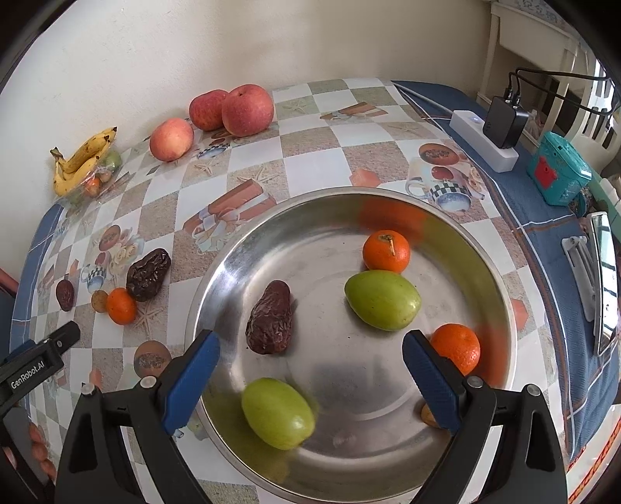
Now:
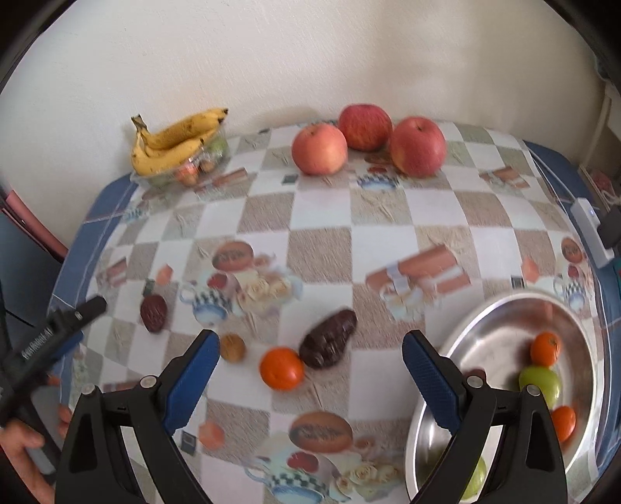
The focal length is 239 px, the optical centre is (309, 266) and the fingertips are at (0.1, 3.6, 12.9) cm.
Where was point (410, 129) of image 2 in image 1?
[232, 97]
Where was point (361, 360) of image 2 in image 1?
[175, 291]
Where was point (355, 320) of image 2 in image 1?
[166, 257]
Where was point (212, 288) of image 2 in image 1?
[97, 265]
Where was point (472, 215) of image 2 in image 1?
[291, 149]
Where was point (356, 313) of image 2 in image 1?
[172, 253]
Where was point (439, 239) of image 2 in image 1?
[248, 177]
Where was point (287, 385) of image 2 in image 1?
[120, 316]
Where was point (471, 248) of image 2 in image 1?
[281, 175]
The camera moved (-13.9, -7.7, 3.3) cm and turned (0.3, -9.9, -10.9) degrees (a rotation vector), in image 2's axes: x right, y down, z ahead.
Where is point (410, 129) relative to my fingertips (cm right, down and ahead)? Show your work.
Same point in image 1: (232, 97)
Lens distortion: too large to triangulate
Estimated depth ~ 23.3 cm
Right of the camera ~ 12.2 cm
Down from the camera ~ -16.5 cm
From the fingertips = (right, down, depth) - fingertips = (12.2, -16.5, 23.3) - (0.1, 3.6, 12.9) = (12.1, -20.1, 10.4) cm
Would the fingertips close on that exact spot? no
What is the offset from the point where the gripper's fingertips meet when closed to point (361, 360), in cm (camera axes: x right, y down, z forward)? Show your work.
Same point in image 1: (175, 291)
Lens distortion: too large to triangulate
Estimated depth ~ 18.9 cm
Right of the camera ~ 4.5 cm
Down from the camera ~ 8.1 cm
From the fingertips = (right, down, depth) - fingertips = (4.5, 8.1, 18.9) - (0.1, 3.6, 12.9) = (4.4, 4.5, 6.0) cm
Would the fingertips close on that exact spot? no
